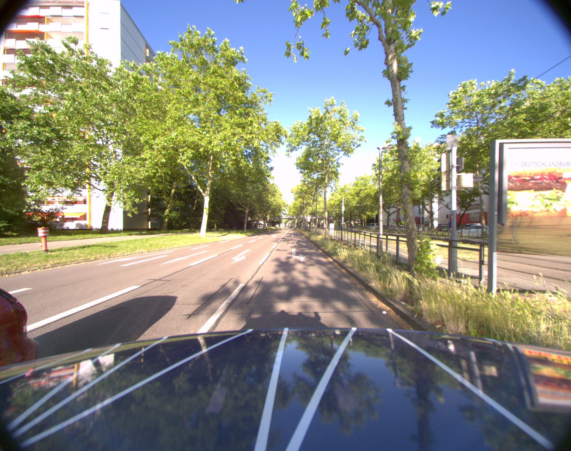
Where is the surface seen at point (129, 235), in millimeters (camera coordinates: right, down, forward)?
(-16347, 852, 20843)

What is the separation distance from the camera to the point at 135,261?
34.6 feet

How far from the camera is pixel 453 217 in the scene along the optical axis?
17.9 ft

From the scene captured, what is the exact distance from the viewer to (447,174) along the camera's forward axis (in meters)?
5.70

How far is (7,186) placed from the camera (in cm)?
1340

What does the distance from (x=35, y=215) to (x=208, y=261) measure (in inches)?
739

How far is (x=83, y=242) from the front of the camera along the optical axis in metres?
15.1

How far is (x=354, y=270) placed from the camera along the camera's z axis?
648 cm

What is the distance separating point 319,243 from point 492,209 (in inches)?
448

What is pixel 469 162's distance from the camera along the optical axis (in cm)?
2023

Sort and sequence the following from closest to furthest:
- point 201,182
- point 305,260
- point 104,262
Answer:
point 305,260 → point 104,262 → point 201,182

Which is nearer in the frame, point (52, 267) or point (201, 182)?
point (52, 267)

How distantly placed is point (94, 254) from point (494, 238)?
15.9 metres

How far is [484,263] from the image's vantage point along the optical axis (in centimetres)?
346

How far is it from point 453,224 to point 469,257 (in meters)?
2.19

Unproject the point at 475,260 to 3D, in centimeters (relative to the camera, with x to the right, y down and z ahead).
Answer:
(339, 59, 360)

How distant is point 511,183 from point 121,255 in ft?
51.4

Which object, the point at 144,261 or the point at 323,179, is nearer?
the point at 144,261

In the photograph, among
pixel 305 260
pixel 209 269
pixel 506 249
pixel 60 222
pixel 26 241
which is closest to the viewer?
pixel 506 249

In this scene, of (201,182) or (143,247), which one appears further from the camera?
(201,182)

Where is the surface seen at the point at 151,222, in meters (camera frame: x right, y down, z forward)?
(-28.33, -1.13, 41.86)

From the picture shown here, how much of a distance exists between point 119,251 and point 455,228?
16.0 m

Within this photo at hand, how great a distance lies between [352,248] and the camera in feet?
35.0
